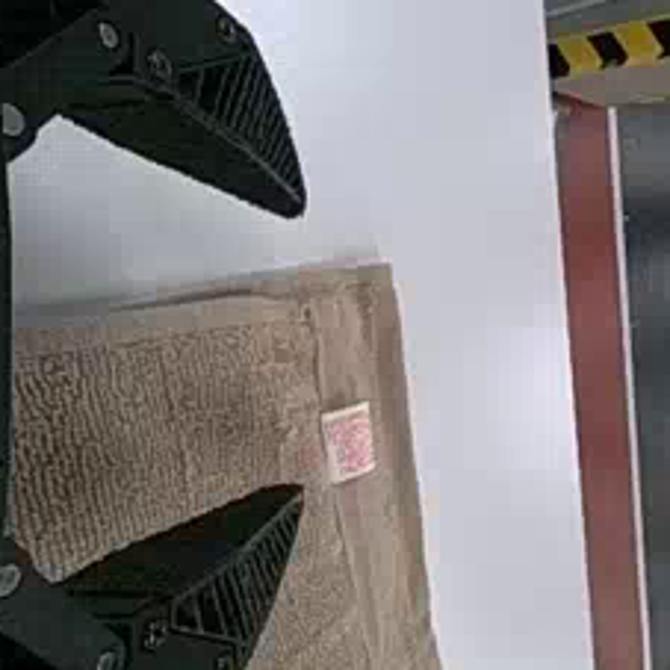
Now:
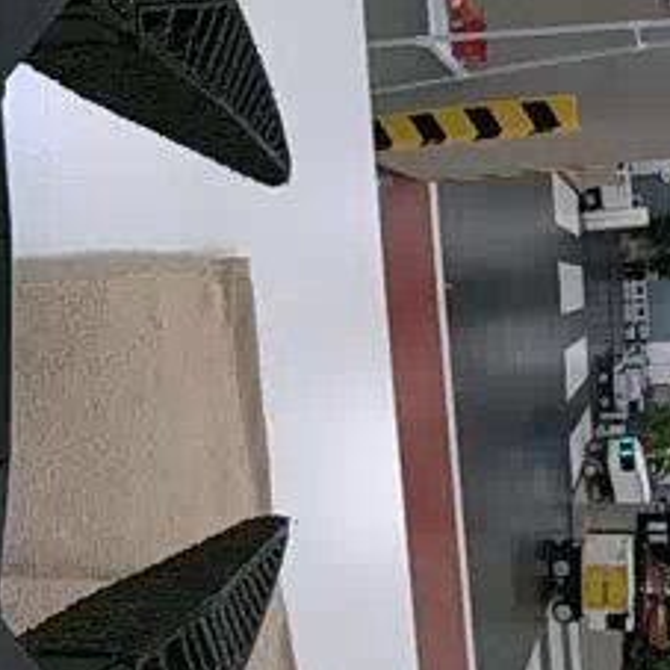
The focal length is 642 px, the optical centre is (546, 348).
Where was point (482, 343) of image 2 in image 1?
[659, 276]
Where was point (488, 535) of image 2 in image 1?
[662, 472]
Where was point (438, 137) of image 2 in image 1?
[619, 57]
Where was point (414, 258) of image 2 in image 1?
[592, 190]
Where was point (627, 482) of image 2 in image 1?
out of view
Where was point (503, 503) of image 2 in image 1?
out of view
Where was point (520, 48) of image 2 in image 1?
out of view
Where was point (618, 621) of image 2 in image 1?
out of view
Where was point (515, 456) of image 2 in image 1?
out of view
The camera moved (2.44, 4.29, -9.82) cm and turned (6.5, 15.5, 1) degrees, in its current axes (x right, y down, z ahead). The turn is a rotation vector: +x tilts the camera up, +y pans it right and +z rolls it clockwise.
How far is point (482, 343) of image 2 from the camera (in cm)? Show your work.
Match in image 1: (659, 276)
Lens distortion: small
With the camera's turn undone = (659, 276) rotated by (-6.5, -15.5, -1) degrees = (483, 350)
Disparity in y = 350 − 343 = 7 px, too small to triangulate
Depth ≈ 390.9 cm
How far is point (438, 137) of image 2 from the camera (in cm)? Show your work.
Match in image 1: (619, 57)
Lens distortion: small
With the camera's turn undone = (619, 57) rotated by (-6.5, -15.5, -1) degrees = (440, 140)
Disparity in y = 140 − 137 = 3 px, too small to triangulate
Depth ≈ 211.1 cm
